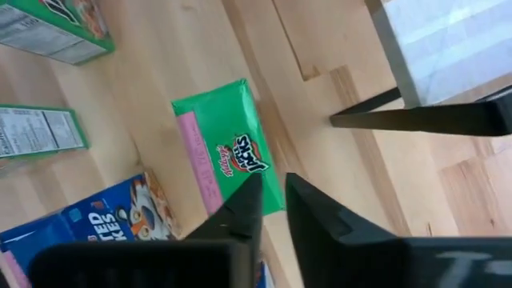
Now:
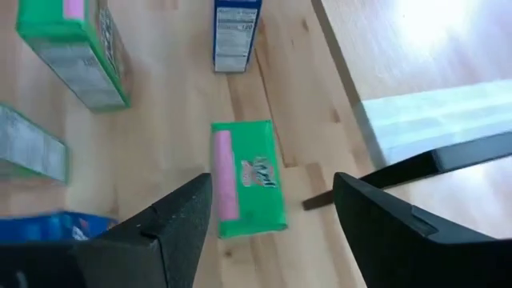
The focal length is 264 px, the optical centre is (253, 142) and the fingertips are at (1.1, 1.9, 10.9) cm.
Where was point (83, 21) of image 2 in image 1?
out of view
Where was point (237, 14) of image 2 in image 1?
out of view
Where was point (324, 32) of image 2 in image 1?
out of view
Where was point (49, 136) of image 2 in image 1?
[47, 110]
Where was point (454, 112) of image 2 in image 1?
out of view
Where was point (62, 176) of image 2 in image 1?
[79, 142]
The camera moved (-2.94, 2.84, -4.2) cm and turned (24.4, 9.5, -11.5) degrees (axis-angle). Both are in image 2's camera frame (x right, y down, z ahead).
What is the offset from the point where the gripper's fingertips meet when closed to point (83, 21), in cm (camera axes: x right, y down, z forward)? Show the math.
In image 1: out of view, so can't triangulate
Depth ≈ 18.5 cm
Right of the camera = (x - centre x) * depth / focal length = (83 - 253) * 18.5 / 264 = -11.9 cm
Down from the camera = (y - centre y) * depth / focal length = (21 - 142) * 18.5 / 264 = -8.5 cm
Offset = (right, down, depth) - fingertips = (-11.9, -8.5, 18.5) - (1.1, 1.9, 10.9) = (-13.0, -10.4, 7.6) cm
Between the fingers? no
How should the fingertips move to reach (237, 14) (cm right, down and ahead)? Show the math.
In image 1: out of view, so can't triangulate
Depth ≈ 23.7 cm
Right of the camera = (x - centre x) * depth / focal length = (237 - 253) * 23.7 / 264 = -1.4 cm
Down from the camera = (y - centre y) * depth / focal length = (14 - 142) * 23.7 / 264 = -11.5 cm
Offset = (right, down, depth) - fingertips = (-1.4, -11.5, 23.7) - (1.1, 1.9, 10.9) = (-2.5, -13.4, 12.8) cm
Between the fingers? no
